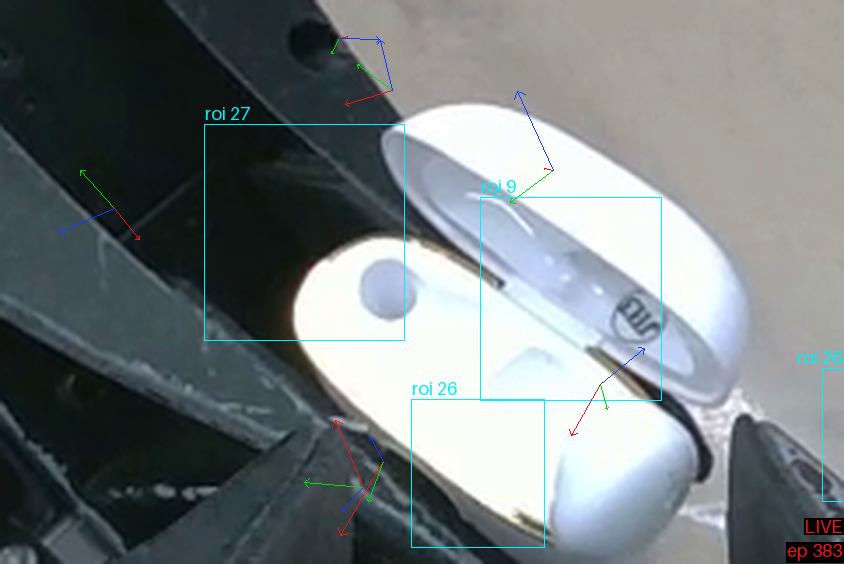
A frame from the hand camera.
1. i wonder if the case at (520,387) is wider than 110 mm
nope
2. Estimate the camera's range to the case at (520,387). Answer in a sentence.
The depth is 162 mm.
